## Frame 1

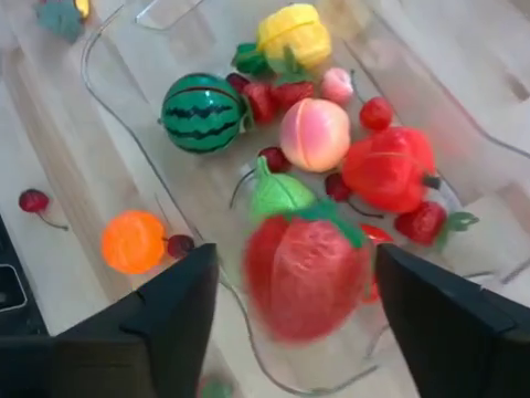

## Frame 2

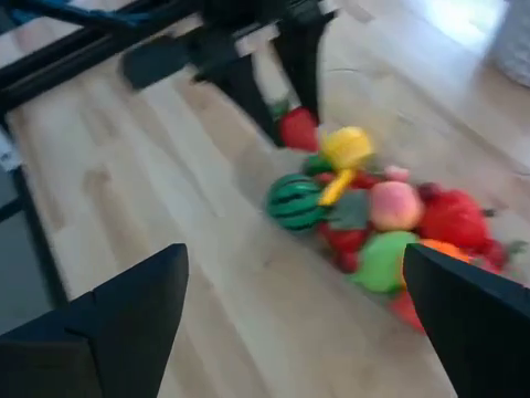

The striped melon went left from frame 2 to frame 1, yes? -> yes
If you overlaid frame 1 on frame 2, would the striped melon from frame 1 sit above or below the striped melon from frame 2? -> above
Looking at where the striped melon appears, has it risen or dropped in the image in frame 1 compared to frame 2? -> risen
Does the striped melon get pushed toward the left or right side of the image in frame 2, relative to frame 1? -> right
